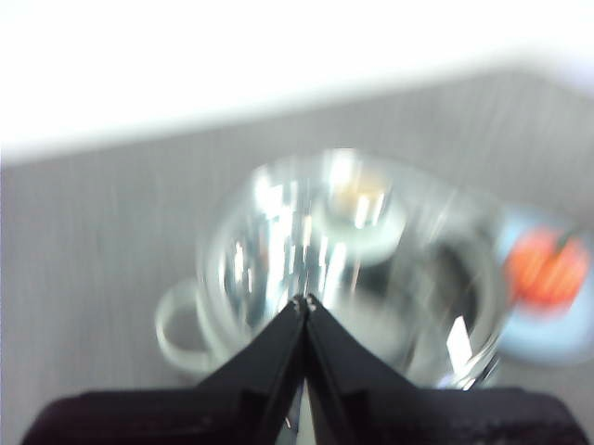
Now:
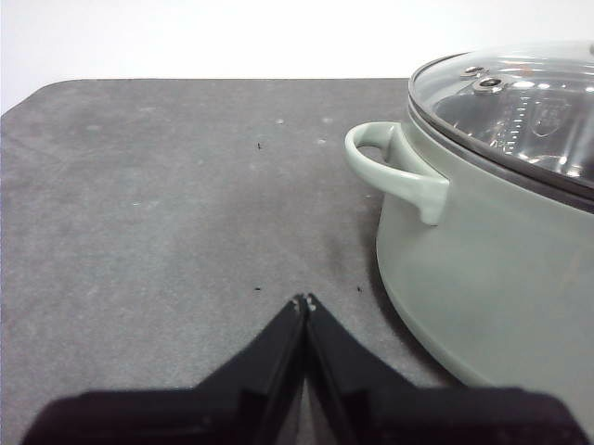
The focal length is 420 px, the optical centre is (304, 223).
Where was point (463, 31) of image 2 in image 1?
[268, 91]
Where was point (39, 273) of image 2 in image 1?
out of view
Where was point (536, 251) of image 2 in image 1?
hidden
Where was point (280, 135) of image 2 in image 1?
[119, 236]
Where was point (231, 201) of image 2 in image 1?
[83, 332]
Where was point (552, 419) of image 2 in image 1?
on the gripper
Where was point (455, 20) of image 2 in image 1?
[259, 84]
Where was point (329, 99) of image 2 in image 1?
[161, 177]
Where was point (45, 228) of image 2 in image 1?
out of view
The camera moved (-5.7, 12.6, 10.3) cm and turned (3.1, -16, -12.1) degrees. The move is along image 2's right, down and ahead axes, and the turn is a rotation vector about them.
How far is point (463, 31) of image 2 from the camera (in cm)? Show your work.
Same point in image 1: (268, 91)
Lens distortion: small
Without the rotation = (268, 91) rotated by (-3.1, 16, 12.1) degrees = (412, 121)
Disparity in y = 121 - 31 = 90 px
Pixels from centre = 121 - 223 = -102 px
Depth = (focal length * move down - pixels from centre * move ahead) / disparity = (420 * 12.6 - (-102) * 10.3) / 90 = (5292 - (-1050.6)) / 90 = 6342.6 / 90 = 70.5 cm
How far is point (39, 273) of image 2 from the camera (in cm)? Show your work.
Same point in image 1: out of view, so can't triangulate
Depth by eye ≈ 31.4 cm
